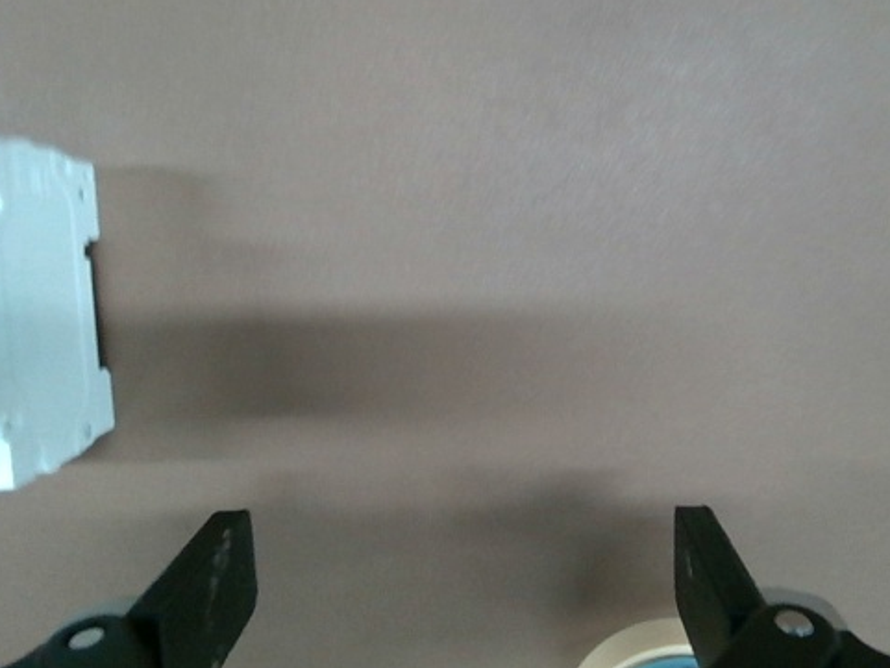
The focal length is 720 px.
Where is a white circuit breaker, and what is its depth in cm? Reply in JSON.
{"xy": [12, 374], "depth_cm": 15.4}
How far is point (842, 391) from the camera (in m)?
0.20
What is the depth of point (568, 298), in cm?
19.3
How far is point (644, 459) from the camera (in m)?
0.20
